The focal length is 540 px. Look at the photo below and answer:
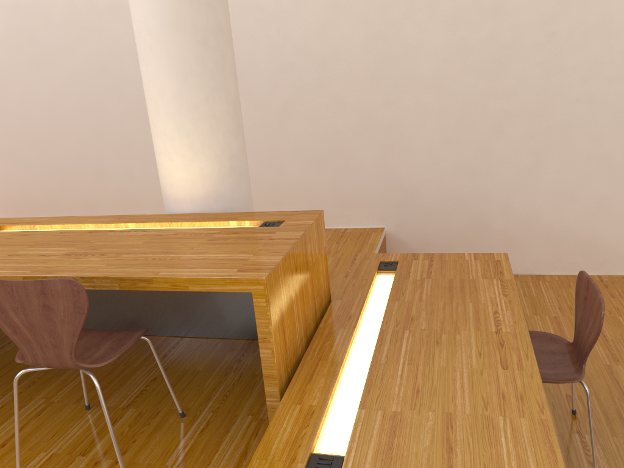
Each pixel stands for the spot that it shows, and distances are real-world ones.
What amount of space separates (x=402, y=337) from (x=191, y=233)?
894mm

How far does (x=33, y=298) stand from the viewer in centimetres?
151

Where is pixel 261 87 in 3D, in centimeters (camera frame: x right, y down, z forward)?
(-38, -108, 399)

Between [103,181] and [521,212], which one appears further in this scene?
[103,181]

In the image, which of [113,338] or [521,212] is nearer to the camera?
[113,338]

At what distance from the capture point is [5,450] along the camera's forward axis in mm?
1895

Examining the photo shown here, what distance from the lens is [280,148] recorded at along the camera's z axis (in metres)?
4.09

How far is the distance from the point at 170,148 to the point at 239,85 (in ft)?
5.87

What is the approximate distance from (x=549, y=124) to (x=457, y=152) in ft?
1.99

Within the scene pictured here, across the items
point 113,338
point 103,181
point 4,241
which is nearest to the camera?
point 113,338

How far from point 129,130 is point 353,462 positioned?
3676mm

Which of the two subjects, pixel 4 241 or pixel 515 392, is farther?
pixel 4 241

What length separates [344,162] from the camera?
401 centimetres

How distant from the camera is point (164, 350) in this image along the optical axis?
250 centimetres

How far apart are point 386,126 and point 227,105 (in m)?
1.72

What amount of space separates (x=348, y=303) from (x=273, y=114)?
2175mm

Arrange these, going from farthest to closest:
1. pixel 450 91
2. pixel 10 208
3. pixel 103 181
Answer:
pixel 10 208 → pixel 103 181 → pixel 450 91

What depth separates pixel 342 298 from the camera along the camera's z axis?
2.31 metres

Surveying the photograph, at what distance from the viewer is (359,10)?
3.66 m

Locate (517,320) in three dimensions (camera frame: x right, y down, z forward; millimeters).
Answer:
(754, 319, 1982)

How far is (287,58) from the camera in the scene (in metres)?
3.88

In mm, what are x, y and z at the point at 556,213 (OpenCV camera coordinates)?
(1694, -142, 3750)

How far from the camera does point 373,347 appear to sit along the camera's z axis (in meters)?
1.94
